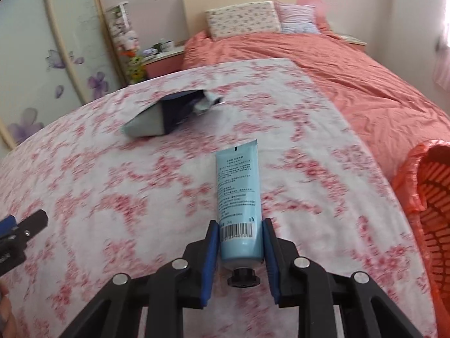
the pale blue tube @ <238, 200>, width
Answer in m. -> 0.03 m
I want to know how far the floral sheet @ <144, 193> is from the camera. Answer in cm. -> 16 cm
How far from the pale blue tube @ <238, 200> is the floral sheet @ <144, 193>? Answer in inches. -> 3 in
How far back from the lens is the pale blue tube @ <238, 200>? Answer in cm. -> 12 cm
